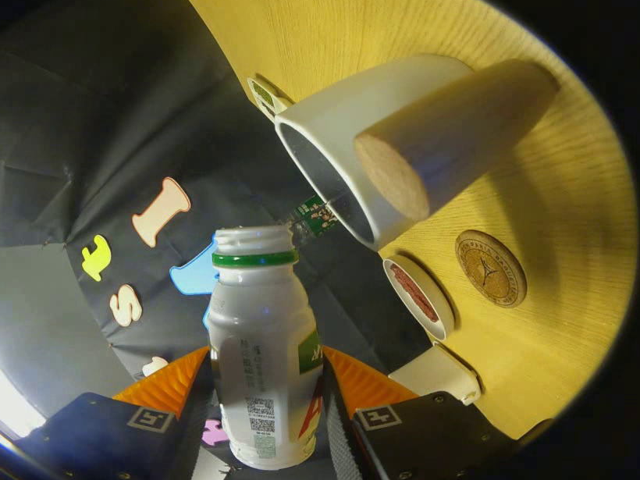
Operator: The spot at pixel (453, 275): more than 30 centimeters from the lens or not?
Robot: No
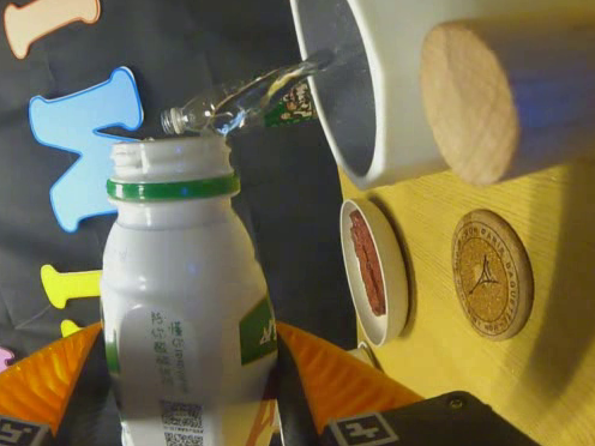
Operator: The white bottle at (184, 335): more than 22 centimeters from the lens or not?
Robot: No
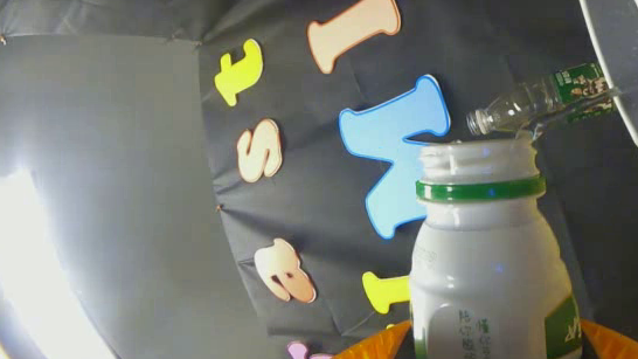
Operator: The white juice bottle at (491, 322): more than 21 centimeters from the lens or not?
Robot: No
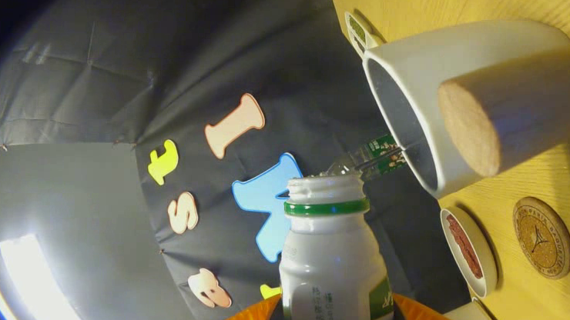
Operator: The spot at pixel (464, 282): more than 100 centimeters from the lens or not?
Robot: No
